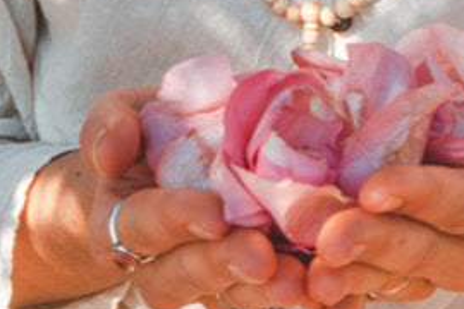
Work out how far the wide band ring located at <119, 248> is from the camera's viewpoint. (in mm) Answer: 661 mm from the camera.
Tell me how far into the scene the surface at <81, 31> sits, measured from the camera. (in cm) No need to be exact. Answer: It's about 82 cm away.
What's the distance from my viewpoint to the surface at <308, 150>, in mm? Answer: 638 mm or so.
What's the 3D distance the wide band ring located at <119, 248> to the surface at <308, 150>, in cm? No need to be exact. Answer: That's roughly 9 cm.
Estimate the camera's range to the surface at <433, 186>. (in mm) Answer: 623 mm, roughly.
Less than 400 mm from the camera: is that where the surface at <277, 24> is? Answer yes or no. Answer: No.
